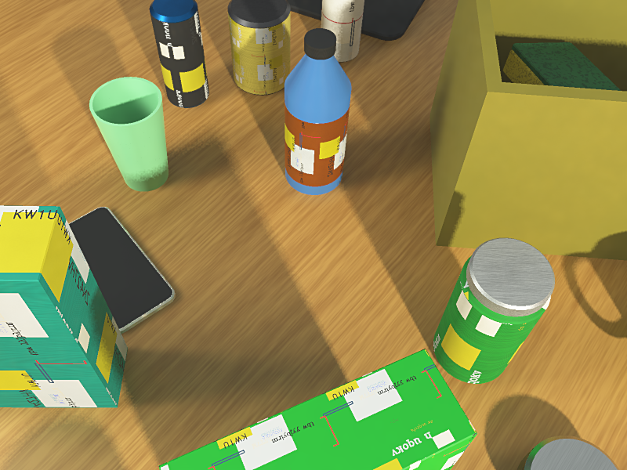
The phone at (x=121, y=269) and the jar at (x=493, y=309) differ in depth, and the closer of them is the jar.
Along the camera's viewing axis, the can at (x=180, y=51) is 72.4 cm out.
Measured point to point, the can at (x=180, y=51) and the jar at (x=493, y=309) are 45.8 cm apart.
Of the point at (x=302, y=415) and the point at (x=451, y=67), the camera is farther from the point at (x=451, y=67).
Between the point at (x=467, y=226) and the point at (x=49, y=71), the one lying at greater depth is the point at (x=49, y=71).
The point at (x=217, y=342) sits 61.6 cm from the camera.
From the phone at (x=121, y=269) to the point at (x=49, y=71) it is 34.1 cm.
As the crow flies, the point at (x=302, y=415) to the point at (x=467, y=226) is 35.7 cm.
